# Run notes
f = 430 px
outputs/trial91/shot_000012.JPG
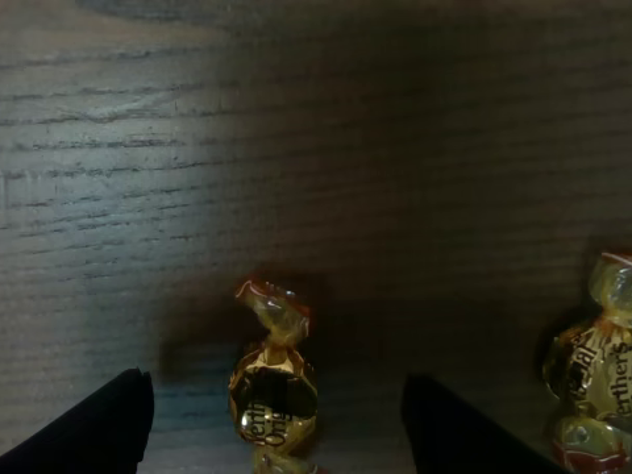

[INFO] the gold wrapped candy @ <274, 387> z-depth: 9.0 cm
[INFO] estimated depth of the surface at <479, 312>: 11.0 cm
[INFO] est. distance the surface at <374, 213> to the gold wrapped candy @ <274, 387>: 4.5 cm
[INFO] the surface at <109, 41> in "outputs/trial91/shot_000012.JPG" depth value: 8.7 cm
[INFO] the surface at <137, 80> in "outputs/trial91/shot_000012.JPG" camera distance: 8.9 cm
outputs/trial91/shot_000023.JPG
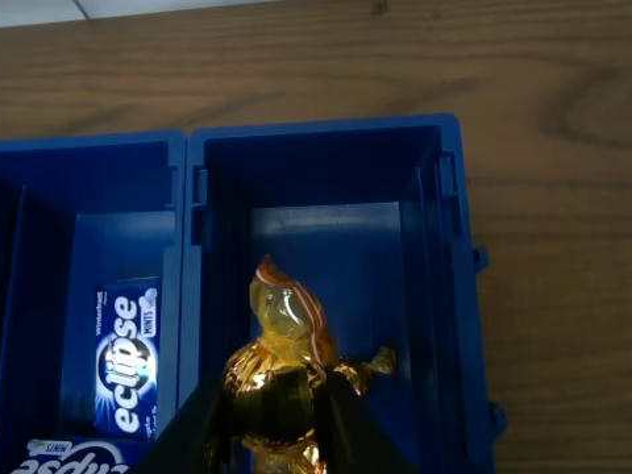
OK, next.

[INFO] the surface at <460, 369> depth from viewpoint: 14.0 cm
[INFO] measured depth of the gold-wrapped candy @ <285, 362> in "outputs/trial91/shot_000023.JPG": 9.9 cm
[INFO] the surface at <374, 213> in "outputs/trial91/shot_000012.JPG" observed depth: 10.2 cm
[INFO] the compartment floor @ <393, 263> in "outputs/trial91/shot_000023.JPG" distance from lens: 22.8 cm
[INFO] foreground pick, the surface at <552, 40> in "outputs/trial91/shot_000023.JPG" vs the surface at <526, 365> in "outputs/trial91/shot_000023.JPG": the surface at <526, 365> in "outputs/trial91/shot_000023.JPG"
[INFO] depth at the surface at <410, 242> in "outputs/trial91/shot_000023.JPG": 21.0 cm
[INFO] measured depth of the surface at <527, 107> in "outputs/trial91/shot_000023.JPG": 25.1 cm
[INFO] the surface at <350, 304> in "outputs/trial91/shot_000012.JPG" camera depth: 10.5 cm
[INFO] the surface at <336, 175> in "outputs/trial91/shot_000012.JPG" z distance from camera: 9.9 cm
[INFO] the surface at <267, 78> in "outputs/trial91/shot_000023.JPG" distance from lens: 25.9 cm
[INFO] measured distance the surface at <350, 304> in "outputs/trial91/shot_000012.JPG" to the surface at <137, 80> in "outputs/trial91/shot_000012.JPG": 7.0 cm
